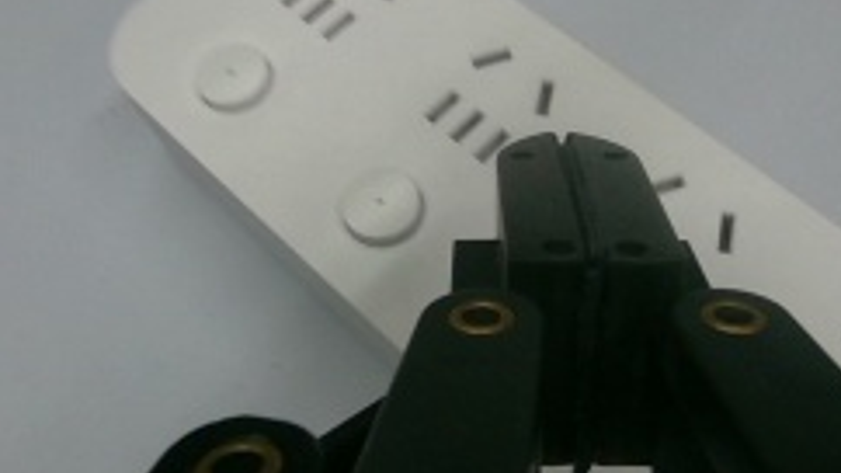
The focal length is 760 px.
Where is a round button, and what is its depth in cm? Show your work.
Position in the image: (380, 206)
Endpoints: (354, 236), (413, 177)
Size in pixels = √((413 - 354)² + (236 - 177)²) = 83 px
Real size ≈ 1.5 cm
Distance = focal length × real size / size in pixels = 760 × 1.5 / 83 = 13.7 cm
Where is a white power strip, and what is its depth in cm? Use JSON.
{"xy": [331, 60], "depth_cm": 14.9}
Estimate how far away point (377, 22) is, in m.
0.15
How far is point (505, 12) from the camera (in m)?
0.15
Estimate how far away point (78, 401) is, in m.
0.16
